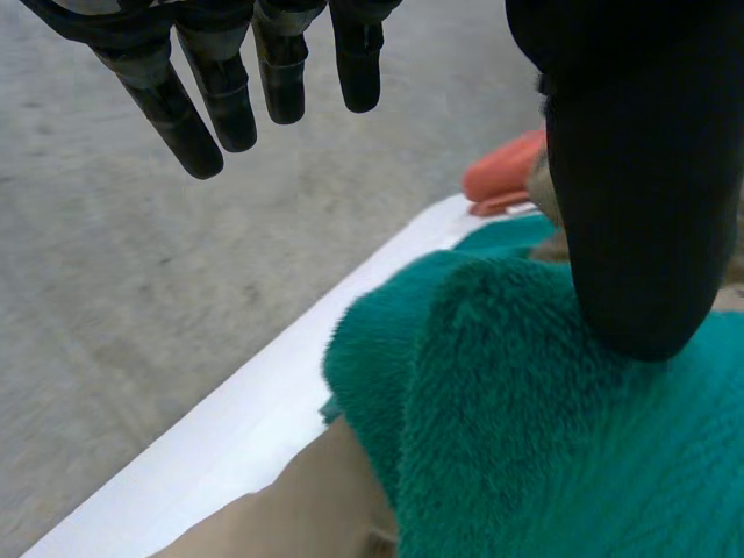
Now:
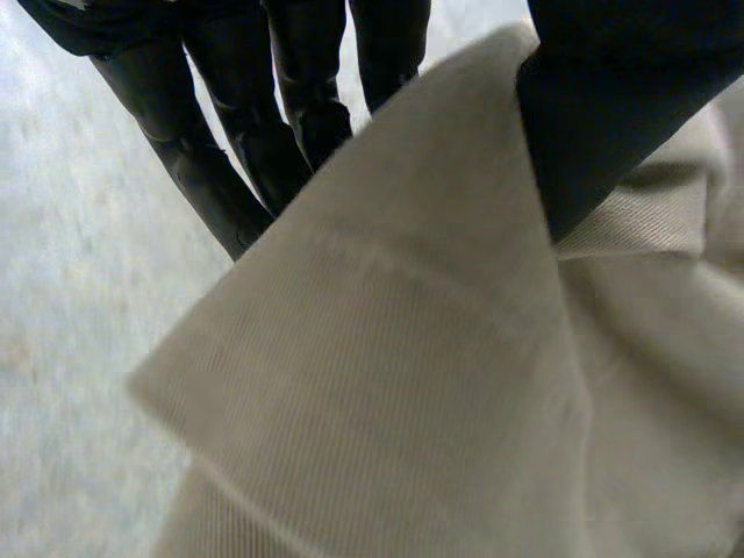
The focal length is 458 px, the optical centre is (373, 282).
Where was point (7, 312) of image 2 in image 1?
out of view
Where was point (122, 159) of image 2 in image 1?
out of view
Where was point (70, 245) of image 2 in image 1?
out of view
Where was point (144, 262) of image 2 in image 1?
out of view
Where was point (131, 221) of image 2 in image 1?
out of view
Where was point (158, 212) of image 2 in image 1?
out of view
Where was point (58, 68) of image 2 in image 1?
out of view
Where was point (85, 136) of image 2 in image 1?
out of view
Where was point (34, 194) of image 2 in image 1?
out of view
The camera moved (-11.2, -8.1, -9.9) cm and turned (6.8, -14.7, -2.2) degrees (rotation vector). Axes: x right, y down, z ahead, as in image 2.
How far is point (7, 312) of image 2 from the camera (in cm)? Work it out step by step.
In image 1: out of view, so can't triangulate
Depth: about 49.0 cm
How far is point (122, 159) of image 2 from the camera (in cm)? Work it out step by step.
In image 1: out of view, so can't triangulate
Depth: about 56.1 cm
